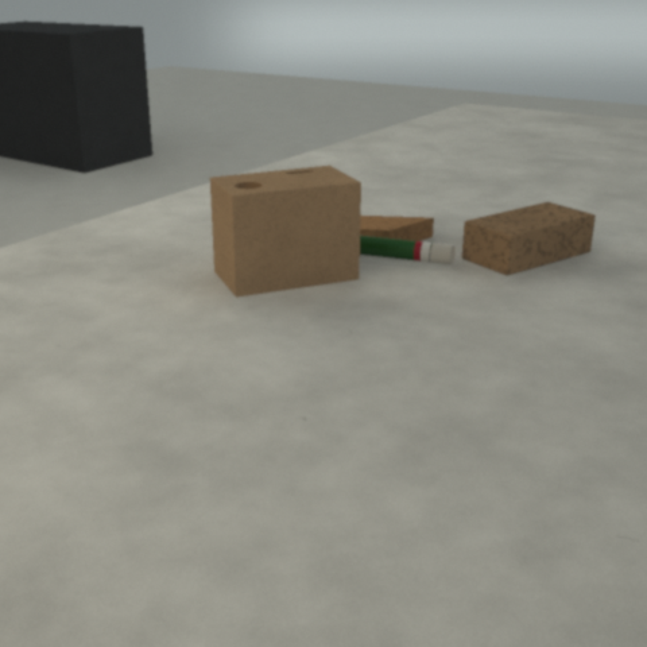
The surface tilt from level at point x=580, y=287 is 0°.
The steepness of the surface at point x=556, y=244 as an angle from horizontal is 90°.
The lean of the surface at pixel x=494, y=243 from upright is 0°.
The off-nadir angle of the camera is 66°.
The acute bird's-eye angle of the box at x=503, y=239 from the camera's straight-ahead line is 54°.
